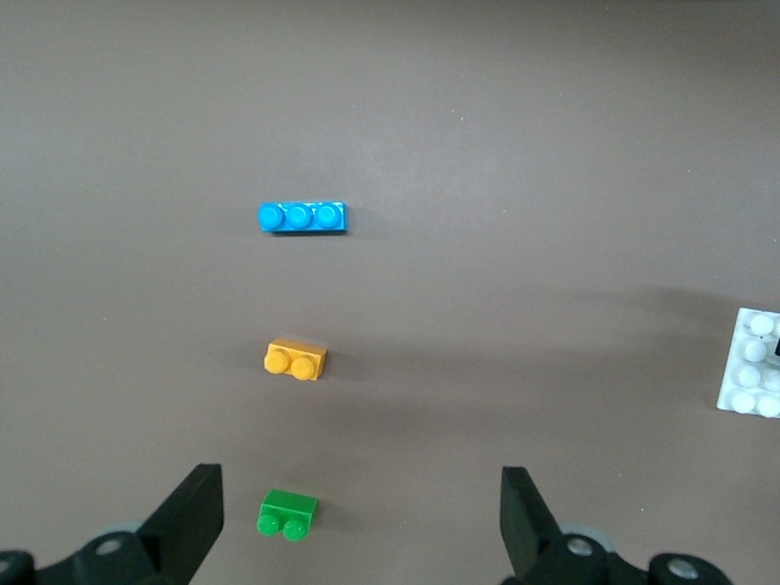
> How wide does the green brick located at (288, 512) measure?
6.4 centimeters or so.
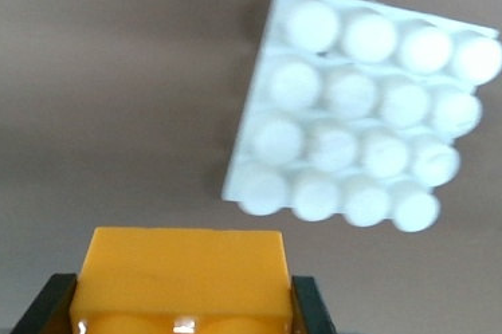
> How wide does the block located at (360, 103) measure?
12.3 centimeters or so.
